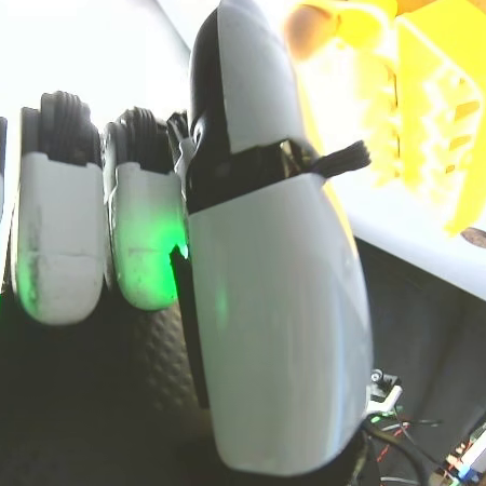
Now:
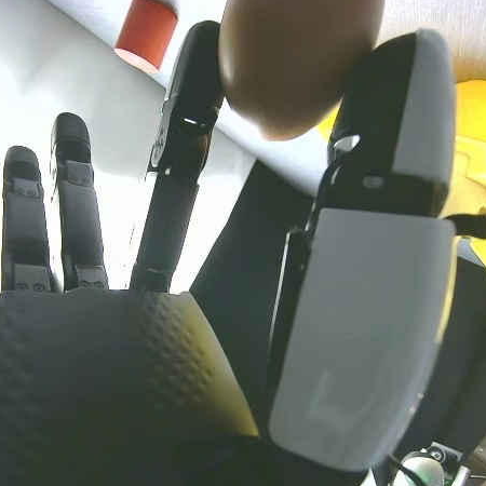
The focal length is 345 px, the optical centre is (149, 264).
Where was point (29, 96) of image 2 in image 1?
[108, 32]
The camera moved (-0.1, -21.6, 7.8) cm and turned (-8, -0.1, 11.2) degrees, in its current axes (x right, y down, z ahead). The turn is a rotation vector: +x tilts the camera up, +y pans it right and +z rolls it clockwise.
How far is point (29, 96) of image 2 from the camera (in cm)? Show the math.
In image 1: (108, 32)
Lens distortion: too large to triangulate
Depth by eye ≈ 38.5 cm
